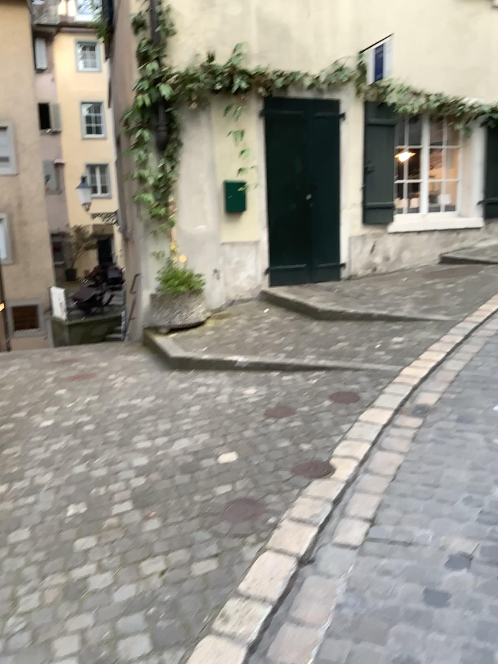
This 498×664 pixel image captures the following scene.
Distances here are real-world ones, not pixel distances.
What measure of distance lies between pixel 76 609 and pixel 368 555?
1.07 m

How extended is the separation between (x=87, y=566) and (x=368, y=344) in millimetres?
3110

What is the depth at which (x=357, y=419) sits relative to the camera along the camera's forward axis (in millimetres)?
3360

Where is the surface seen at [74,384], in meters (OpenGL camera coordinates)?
(-1.48, -0.45, -4.86)

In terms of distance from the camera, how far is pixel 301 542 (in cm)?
225

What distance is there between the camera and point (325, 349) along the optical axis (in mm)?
4810

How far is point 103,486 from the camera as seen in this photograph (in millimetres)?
2843

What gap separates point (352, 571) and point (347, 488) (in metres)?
0.58

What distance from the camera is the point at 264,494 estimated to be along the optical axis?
2.60 meters

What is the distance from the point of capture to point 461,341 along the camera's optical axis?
4590 millimetres

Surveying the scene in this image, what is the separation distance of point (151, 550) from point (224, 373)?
245 centimetres

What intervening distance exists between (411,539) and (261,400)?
5.69 ft

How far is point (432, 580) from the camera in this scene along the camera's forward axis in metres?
2.02

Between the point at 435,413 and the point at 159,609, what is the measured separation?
2062mm

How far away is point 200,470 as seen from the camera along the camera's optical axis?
2.90 metres

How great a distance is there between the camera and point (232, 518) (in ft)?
7.97

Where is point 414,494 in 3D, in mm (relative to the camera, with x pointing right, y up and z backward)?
(738, -727, -2568)

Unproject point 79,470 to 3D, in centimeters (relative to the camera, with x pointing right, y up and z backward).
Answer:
(-90, -73, -306)

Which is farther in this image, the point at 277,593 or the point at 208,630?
the point at 277,593
